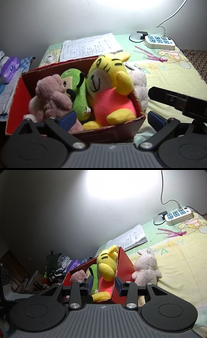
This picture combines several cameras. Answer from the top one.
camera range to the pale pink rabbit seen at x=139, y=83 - 12.7 inches
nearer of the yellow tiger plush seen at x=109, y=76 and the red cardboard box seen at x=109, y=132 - the red cardboard box
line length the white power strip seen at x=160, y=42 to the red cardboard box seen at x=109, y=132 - 21.5 inches
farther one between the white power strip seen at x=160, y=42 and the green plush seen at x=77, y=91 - the white power strip
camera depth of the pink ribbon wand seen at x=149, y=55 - 20.3 inches
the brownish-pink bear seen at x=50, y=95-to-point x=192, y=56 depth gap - 18.9 inches
